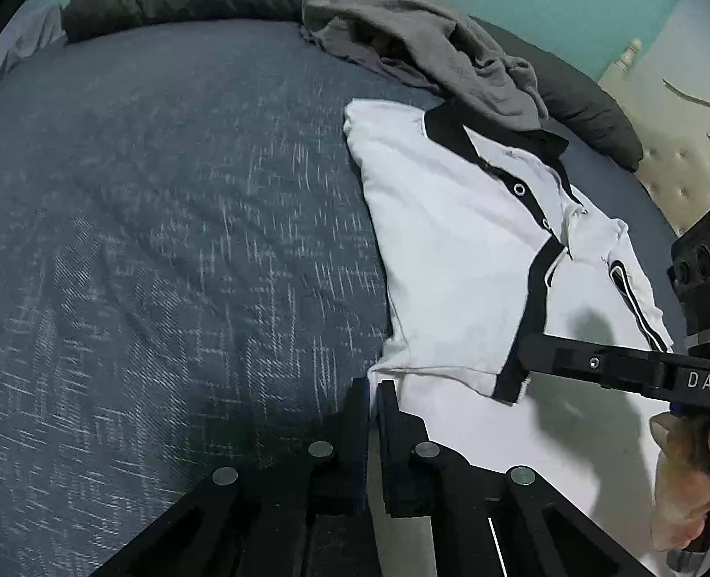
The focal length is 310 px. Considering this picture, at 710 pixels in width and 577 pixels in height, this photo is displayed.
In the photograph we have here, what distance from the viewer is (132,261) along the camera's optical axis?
0.121m

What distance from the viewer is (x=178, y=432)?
0.306ft

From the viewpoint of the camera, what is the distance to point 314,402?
118 millimetres

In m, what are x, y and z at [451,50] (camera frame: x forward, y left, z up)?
(0.386, -0.153, 0.402)

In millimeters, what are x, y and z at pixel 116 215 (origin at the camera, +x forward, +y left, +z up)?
(130, 132, 42)

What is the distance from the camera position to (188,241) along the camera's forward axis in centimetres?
13.7

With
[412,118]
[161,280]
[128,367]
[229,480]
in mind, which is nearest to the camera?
[229,480]

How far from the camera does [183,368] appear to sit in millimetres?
107

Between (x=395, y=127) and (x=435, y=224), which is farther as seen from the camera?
(x=395, y=127)

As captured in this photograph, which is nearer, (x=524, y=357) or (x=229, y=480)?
(x=229, y=480)

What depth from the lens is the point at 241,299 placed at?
13.1cm

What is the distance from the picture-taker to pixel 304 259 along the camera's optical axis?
15.4 cm

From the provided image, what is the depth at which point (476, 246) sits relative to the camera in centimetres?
18.7

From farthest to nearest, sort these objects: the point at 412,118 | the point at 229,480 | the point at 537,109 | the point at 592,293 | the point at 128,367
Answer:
the point at 537,109
the point at 412,118
the point at 592,293
the point at 128,367
the point at 229,480

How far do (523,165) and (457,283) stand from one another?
11.39 inches

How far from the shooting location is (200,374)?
0.108 metres

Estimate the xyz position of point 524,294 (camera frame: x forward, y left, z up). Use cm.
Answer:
(17.9, -10.9, -0.2)

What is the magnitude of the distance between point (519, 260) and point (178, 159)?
0.793ft

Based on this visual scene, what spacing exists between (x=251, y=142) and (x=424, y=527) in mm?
247

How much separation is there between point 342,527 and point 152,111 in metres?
0.312

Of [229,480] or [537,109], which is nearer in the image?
[229,480]

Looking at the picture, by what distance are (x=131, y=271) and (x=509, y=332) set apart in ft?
0.658

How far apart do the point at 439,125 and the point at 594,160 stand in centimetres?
69.2
